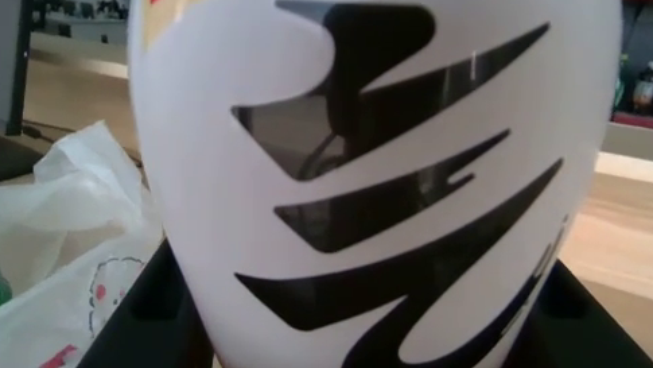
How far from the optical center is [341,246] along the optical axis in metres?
0.059

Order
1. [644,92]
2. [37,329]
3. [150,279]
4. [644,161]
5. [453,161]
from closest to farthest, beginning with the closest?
[453,161] < [150,279] < [37,329] < [644,161] < [644,92]

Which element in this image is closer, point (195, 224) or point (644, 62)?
point (195, 224)

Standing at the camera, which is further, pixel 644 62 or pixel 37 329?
pixel 644 62

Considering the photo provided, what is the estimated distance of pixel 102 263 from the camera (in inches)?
12.99

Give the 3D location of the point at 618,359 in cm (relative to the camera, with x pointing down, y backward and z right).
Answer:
(2.8, -7.1, 4.7)

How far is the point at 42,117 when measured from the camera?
78.4cm

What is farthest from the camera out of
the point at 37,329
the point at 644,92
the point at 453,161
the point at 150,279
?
the point at 644,92

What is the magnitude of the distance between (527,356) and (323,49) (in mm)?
65

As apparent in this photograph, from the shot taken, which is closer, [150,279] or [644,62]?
[150,279]

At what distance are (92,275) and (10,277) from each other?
12.9 cm

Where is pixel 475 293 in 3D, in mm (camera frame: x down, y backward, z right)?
(16, -66, 22)

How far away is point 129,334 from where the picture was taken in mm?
73

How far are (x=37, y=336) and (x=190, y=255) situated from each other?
0.287 metres

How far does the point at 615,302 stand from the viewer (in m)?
0.471

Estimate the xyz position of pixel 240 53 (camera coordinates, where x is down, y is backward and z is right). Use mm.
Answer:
(-15, -51, -10)

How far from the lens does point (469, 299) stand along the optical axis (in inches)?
2.59

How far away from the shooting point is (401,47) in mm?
49

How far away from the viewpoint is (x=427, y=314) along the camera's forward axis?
0.215 ft

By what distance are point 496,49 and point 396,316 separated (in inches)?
1.51

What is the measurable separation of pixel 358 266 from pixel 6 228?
45.8 cm

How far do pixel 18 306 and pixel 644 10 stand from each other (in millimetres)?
2068

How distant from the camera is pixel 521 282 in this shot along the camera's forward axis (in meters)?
0.068
